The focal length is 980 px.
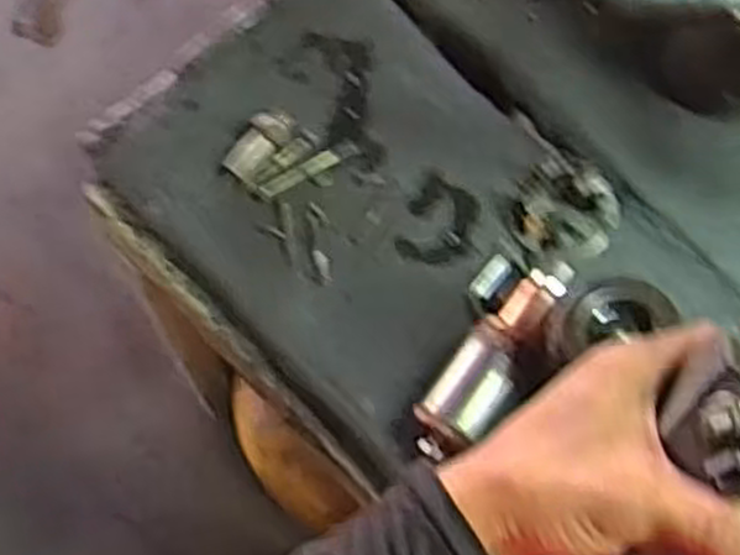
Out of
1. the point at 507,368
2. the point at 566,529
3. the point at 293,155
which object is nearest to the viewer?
the point at 566,529

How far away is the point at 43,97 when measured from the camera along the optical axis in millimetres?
1774

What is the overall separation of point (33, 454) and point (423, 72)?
105.2 centimetres

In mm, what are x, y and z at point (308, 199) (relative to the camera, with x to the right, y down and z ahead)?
(-49, -61, 760)

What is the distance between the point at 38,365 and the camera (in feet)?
5.275

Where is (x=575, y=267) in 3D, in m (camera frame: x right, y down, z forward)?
(0.149, -0.008, 0.722)

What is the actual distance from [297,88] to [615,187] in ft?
0.865

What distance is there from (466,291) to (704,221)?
0.189 meters

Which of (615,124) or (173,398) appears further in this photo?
(173,398)

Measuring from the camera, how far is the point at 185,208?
750 mm

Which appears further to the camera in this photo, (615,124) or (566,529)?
(615,124)

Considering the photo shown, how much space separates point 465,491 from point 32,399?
1331 millimetres

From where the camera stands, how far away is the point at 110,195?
0.766 m

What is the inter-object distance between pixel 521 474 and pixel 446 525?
0.122 ft

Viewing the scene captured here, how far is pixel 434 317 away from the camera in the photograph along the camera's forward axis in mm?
737

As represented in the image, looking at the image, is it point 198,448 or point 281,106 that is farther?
point 198,448

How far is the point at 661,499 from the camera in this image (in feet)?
1.186

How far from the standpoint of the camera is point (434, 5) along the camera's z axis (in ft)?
2.641

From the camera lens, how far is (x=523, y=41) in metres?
0.789

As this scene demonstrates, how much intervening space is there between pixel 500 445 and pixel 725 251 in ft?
1.373

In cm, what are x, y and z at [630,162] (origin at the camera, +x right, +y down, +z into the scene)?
(20.2, -9.0, 76.9)

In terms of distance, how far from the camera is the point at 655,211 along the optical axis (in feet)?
2.474

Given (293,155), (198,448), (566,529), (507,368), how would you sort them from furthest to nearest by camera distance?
(198,448), (293,155), (507,368), (566,529)
